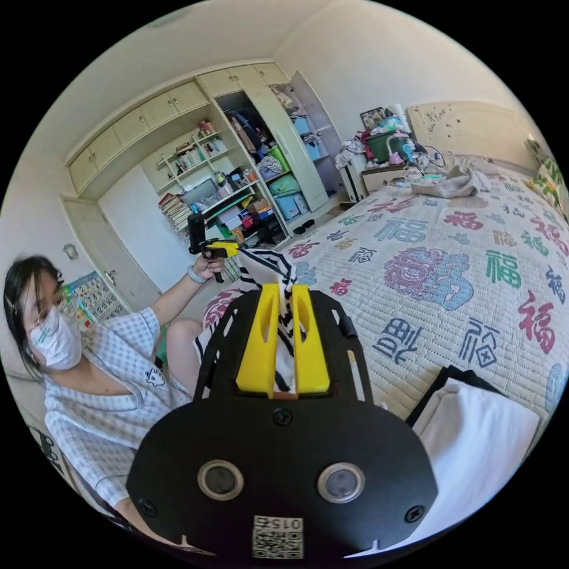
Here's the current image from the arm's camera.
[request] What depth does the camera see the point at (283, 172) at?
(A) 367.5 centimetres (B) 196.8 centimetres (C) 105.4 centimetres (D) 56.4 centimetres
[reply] B
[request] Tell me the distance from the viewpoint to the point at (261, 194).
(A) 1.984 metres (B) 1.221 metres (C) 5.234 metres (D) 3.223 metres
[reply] A
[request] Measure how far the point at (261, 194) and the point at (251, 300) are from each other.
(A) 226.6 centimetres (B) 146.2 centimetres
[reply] A
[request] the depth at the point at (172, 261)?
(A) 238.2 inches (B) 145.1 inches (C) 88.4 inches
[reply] C
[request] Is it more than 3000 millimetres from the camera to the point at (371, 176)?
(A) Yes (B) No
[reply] B
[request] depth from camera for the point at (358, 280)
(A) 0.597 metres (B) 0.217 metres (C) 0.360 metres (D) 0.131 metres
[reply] C
